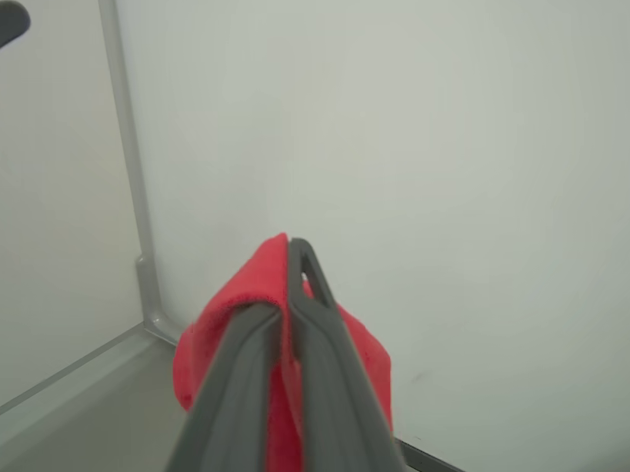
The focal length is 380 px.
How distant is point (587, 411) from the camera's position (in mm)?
482

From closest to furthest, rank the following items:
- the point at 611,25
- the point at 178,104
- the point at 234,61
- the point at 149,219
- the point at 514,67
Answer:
the point at 611,25 → the point at 514,67 → the point at 234,61 → the point at 178,104 → the point at 149,219

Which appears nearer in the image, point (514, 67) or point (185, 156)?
point (514, 67)

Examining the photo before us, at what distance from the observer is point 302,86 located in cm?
53.9

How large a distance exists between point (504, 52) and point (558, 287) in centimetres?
26.2

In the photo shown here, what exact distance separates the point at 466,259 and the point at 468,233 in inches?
1.35

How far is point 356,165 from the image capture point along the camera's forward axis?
537 mm

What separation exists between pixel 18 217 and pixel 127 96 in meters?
0.291

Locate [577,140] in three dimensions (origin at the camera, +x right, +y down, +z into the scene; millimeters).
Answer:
(257, -95, 405)

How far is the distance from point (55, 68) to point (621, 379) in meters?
0.871

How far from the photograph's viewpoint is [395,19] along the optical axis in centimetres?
45.2

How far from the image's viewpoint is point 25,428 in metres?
0.633

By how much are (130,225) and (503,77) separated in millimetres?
670

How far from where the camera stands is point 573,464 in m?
0.512

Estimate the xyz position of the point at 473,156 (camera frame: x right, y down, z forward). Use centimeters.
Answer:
(17.9, -9.1, 45.9)

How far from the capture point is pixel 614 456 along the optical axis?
18.93 inches

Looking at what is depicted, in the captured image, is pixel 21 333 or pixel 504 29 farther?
pixel 21 333

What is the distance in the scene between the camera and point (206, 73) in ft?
2.029

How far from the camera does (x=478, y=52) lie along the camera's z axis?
422mm

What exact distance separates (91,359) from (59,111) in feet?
1.595

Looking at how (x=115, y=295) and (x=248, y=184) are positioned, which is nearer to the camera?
(x=248, y=184)

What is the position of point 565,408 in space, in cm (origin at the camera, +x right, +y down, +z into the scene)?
(30.4, 21.1, 49.5)

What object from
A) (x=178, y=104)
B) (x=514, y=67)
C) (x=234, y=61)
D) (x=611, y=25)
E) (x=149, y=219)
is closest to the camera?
(x=611, y=25)
